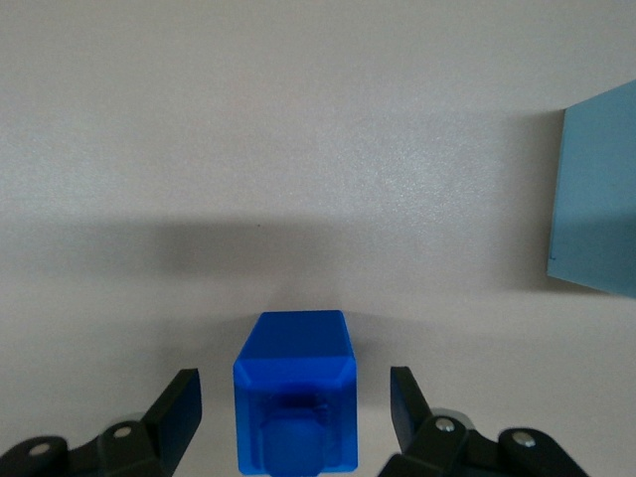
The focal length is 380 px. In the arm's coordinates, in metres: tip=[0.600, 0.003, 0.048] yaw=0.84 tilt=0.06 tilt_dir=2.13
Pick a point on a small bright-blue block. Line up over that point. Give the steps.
Small bright-blue block: pixel (294, 367)
Going straight down, the gripper lands at: (298, 370)
Offset right in the picture ≈ 0.000 m
Offset up in the picture ≈ 0.008 m
Picture right, in the arm's axes = (cos(yaw), sin(yaw)) = (cos(0.84), sin(0.84)) = (0.667, 0.745)
Picture up, in the arm's axes = (-sin(yaw), cos(yaw)) = (-0.745, 0.667)
Move = offset right * picture right + offset up * picture up = 0.000 * (0.667, 0.745) + 0.008 * (-0.745, 0.667) = (-0.006, 0.005) m
Target = tip + move = (0.600, 0.003) + (-0.006, 0.005) = (0.594, 0.008) m
Distance to move = sqrt((-0.006)^2 + 0.005^2) = 0.008 m
Lined up before the move (within 0.02 m)? 0.008 < 0.02, so yes
